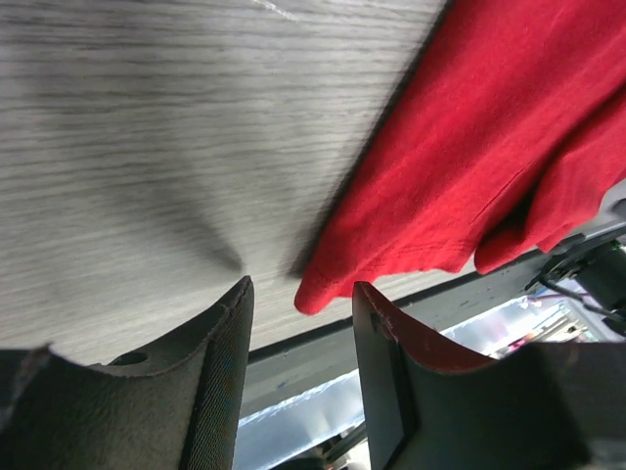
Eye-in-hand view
| lateral correction for the red cloth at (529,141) | right 3.8 inches |
| the red cloth distance along gripper axis | 2.1 inches |
